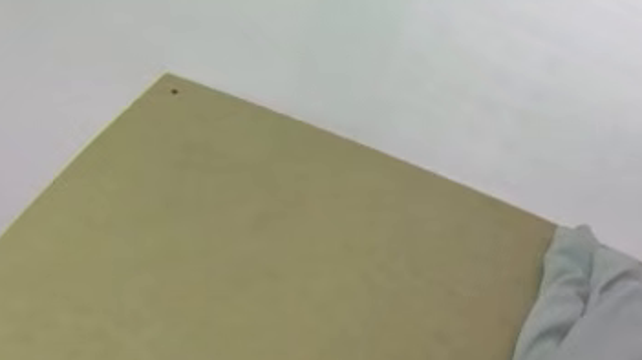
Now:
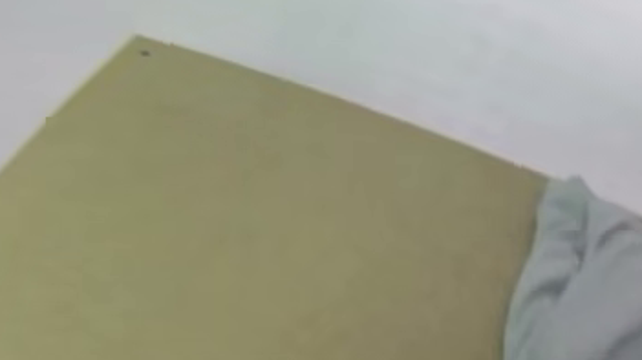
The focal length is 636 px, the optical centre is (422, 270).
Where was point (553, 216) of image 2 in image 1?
[560, 264]
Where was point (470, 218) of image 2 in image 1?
[480, 262]
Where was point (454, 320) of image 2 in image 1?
[462, 359]
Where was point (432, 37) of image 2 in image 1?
[449, 87]
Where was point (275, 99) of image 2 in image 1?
[297, 142]
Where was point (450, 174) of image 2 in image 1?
[462, 219]
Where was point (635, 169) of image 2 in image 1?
[640, 217]
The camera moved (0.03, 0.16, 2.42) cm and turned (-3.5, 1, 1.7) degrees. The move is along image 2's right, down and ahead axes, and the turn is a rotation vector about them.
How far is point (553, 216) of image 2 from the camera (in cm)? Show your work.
Same point in image 1: (560, 264)
Lens distortion: small
Corrected for the turn = (560, 264) rotated by (3.5, -1, -1.7) degrees = (548, 221)
Parallax in x = 548 - 553 = -5 px, too small to triangulate
Depth by eye ~ 49.5 cm
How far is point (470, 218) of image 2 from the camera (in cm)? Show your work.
Same point in image 1: (480, 262)
Lens distortion: small
Corrected for the turn = (480, 262) rotated by (3.5, -1, -1.7) degrees = (468, 222)
Parallax in y = 222 - 218 = 4 px, too small to triangulate
Depth by eye ~ 49.2 cm
